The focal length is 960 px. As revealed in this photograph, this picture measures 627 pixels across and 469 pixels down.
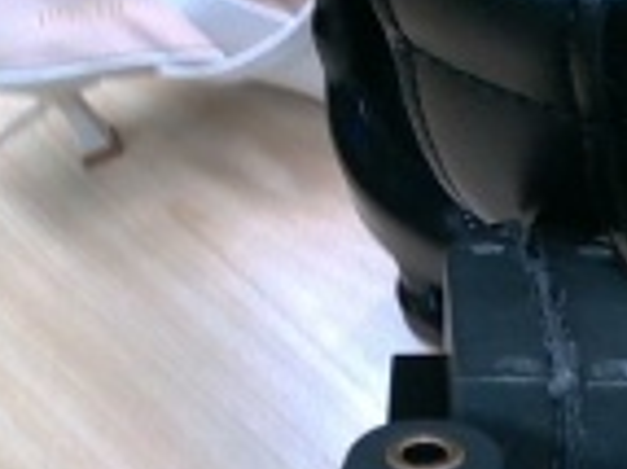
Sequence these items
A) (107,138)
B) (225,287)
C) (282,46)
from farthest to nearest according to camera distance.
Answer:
(107,138) → (225,287) → (282,46)

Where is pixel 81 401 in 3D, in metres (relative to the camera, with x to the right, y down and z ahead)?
(-0.074, 0.054, 0.321)

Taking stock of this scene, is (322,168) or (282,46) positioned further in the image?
(322,168)

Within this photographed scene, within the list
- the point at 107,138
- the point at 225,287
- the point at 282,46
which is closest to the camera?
the point at 282,46

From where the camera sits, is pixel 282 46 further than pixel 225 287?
No

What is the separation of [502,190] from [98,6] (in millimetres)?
243

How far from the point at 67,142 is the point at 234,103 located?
0.225 feet

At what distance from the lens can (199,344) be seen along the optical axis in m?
0.320

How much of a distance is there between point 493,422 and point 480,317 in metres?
0.013

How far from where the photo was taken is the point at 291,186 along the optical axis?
34.9cm

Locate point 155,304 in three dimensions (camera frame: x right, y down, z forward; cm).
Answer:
(-5.2, 2.4, 33.5)

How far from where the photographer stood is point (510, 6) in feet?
0.272

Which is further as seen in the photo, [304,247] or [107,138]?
[107,138]

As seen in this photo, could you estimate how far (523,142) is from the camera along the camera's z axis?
10.1cm

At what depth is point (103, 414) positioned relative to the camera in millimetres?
315

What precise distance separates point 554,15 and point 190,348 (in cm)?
25.4

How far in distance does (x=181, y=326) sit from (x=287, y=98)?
10.2 centimetres

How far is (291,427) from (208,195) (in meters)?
0.102

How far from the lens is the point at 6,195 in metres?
0.386

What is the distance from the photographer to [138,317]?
33.4 cm

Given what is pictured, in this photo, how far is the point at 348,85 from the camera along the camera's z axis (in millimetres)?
211

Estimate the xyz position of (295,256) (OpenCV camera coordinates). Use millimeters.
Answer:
(-5, 8, 330)

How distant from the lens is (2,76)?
0.321 meters
